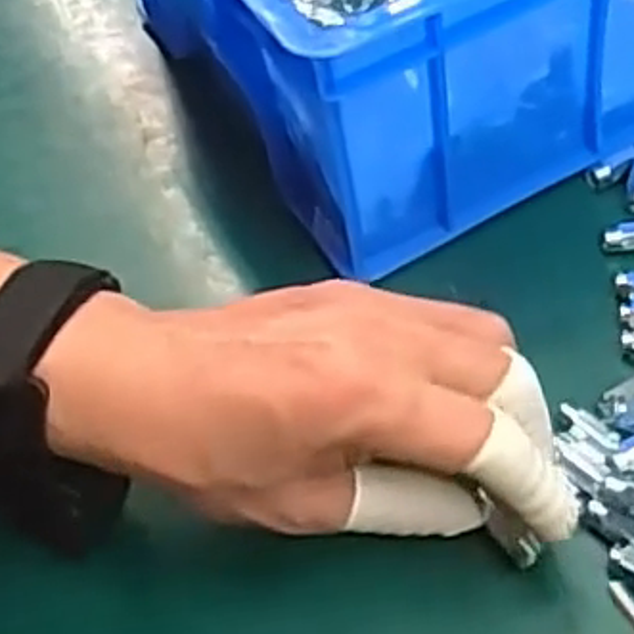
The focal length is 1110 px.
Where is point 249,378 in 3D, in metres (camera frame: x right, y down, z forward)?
(-0.019, 0.017, 0.334)

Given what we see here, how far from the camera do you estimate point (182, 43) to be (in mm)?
547

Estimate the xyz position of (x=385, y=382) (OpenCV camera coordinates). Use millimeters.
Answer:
(20, 18, 320)

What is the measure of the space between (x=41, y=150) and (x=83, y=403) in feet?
0.792

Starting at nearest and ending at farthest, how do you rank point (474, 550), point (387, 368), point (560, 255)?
1. point (387, 368)
2. point (474, 550)
3. point (560, 255)

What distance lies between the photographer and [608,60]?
0.446 m

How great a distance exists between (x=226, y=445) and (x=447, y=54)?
16.3 centimetres

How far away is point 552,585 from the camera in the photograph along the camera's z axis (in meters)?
0.375

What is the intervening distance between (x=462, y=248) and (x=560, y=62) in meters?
0.087

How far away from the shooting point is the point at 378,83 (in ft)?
1.312

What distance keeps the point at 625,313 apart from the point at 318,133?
138 mm

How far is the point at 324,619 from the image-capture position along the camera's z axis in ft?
1.253

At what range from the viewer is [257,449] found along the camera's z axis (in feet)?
1.076

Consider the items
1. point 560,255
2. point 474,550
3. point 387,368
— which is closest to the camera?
point 387,368

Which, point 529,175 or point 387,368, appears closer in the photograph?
point 387,368

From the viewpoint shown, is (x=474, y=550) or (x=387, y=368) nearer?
(x=387, y=368)

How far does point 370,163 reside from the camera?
429 millimetres

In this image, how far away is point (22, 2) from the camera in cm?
63.8

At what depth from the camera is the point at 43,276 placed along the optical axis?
0.368m

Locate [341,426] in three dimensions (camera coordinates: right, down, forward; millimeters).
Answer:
(7, 30, 321)

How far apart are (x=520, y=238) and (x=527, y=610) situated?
0.507 ft

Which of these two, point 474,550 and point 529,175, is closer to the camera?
point 474,550

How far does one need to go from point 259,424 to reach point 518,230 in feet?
0.590
